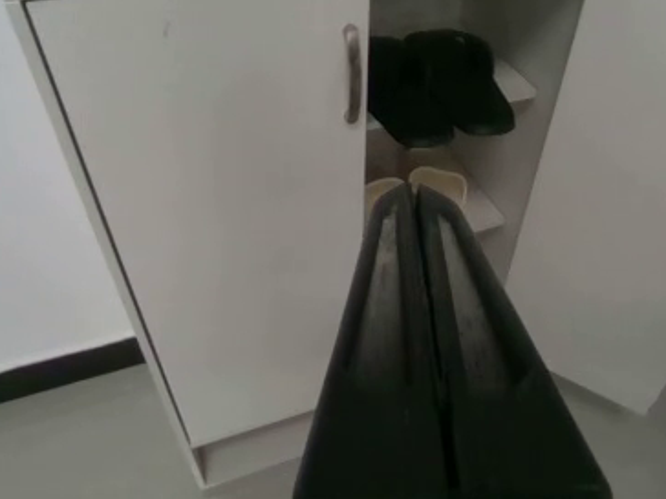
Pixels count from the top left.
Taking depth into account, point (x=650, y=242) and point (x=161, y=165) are 47.2 centimetres apart.
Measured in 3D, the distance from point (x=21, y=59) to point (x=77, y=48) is 29.4 centimetres.
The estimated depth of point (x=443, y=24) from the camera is 72.5 centimetres.
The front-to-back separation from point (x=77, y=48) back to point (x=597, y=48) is 13.6 centimetres.
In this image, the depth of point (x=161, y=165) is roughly 44.7 centimetres.
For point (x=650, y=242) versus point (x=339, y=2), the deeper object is point (x=650, y=242).
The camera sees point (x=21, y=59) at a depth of 61.0 centimetres.
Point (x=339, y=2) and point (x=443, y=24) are 35.9 centimetres apart.
